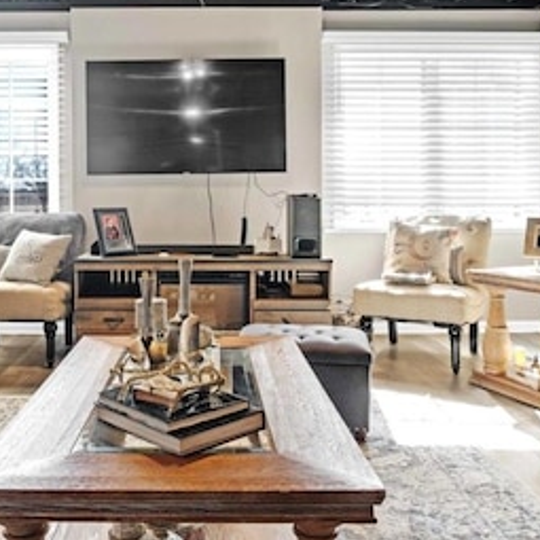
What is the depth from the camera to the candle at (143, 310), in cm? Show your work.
Edges: (144, 271), (144, 341)
Actual span across the line of sight ≈ 20.0 cm
Apparent span = 341 − 271 = 70 px
Focal length ≈ 770 px
Depth = focal length × actual span ÷ apparent span = 770 × 20.0 ÷ 70 = 220.0 cm
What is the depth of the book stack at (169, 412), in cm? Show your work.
Edges: (96, 416), (263, 412)
Actual span across the line of sight ≈ 36.5 cm
Apparent span = √((263 − 96)² + (416 − 412)²) = 167 px
Depth = focal length × actual span ÷ apparent span = 770 × 36.5 ÷ 167 = 168.3 cm
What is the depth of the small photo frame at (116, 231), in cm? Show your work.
Edges: (113, 207), (113, 255)
Actual span across the line of sight ≈ 31.4 cm
Apparent span = 255 − 207 = 48 px
Depth = focal length × actual span ÷ apparent span = 770 × 31.4 ÷ 48 = 503.7 cm
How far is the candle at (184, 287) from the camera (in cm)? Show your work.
Edges: (185, 256), (184, 318)
Actual span across the line of sight ≈ 17.6 cm
Apparent span = √((185 − 184)² + (318 − 256)²) = 62 px
Depth = focal length × actual span ÷ apparent span = 770 × 17.6 ÷ 62 = 218.6 cm
